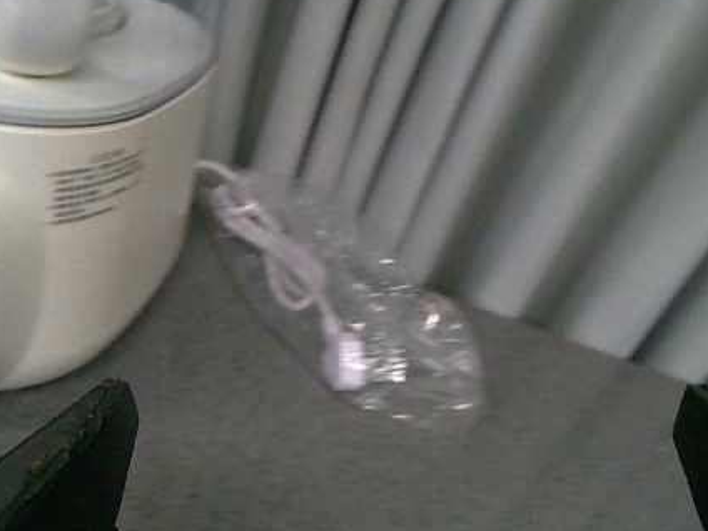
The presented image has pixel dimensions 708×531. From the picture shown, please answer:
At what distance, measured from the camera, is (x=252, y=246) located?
50.6cm

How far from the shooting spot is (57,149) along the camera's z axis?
0.289 metres

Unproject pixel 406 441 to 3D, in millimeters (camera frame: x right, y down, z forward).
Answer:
(37, 123, 469)

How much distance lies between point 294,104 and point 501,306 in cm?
26.0

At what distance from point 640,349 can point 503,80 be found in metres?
0.301

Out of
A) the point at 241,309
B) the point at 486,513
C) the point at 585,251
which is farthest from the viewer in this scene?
the point at 585,251

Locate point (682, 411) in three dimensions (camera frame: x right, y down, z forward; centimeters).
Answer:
(5.0, 2.2, 10.1)

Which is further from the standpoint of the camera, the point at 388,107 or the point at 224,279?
the point at 224,279

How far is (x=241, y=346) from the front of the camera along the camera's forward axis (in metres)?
0.481

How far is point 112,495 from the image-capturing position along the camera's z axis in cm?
9.1

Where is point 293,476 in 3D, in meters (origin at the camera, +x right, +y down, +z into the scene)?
(-0.037, 0.128, 0.405)

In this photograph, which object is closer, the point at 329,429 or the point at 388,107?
the point at 329,429

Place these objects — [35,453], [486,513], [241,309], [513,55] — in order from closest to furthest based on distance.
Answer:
1. [35,453]
2. [486,513]
3. [513,55]
4. [241,309]

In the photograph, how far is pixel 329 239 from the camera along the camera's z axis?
55.3 centimetres

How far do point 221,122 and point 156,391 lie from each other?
0.213m

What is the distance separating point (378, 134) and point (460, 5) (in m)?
0.108

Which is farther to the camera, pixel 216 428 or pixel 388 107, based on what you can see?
pixel 388 107

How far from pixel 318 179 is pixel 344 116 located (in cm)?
5.9

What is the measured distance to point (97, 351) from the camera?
1.330ft

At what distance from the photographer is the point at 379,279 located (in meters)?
0.574

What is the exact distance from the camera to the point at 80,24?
0.292 m

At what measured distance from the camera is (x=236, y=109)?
0.505 metres

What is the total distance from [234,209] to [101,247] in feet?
0.564
